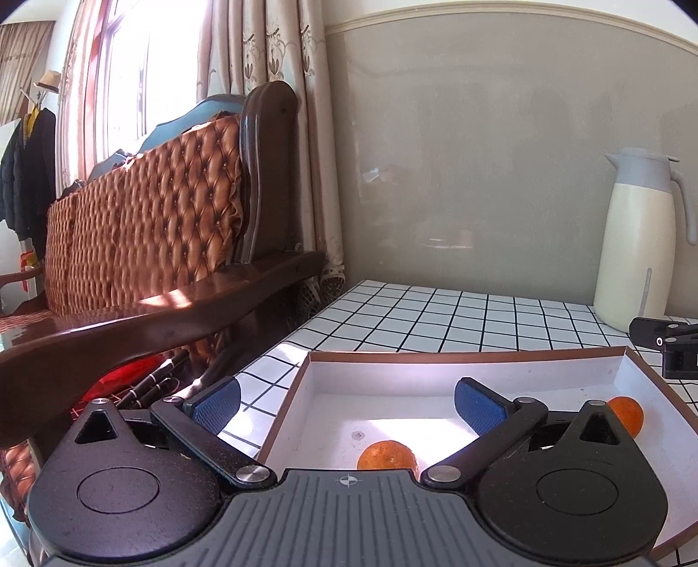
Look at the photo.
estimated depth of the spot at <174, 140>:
0.575 m
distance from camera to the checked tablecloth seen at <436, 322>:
0.447 m
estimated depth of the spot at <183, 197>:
0.559 m
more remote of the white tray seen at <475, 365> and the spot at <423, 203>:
the spot at <423, 203>
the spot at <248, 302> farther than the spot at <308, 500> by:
0.379 m
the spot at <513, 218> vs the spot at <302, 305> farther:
the spot at <302, 305>
